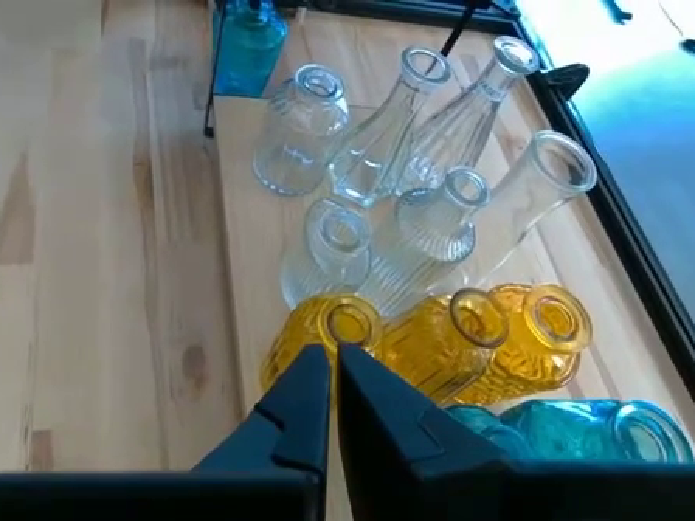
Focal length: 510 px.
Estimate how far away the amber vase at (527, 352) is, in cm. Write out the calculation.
Real size ≈ 7.2 cm
Opposite edges: (513, 397), (549, 286)
Apparent size = sqrt((549 - 513)^2 + (397 - 286)^2) = 117 px
Distance from the camera = focal length * real size / apparent size = 510 * 7.2 / 117 = 31.4 cm
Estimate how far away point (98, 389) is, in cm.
35.7
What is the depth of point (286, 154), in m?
0.396
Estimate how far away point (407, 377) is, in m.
0.304
